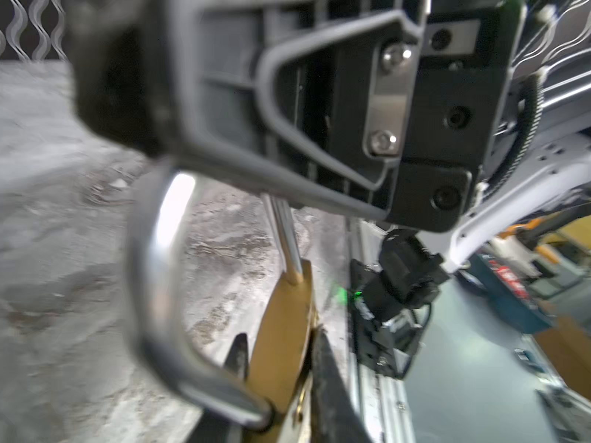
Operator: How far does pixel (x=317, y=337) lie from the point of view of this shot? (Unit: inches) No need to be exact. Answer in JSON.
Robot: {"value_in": 3}
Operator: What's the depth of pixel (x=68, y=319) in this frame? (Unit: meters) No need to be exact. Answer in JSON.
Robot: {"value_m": 0.22}
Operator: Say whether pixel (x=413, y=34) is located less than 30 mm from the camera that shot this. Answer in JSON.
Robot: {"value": false}
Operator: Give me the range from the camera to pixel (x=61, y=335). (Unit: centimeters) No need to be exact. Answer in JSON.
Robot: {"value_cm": 21}
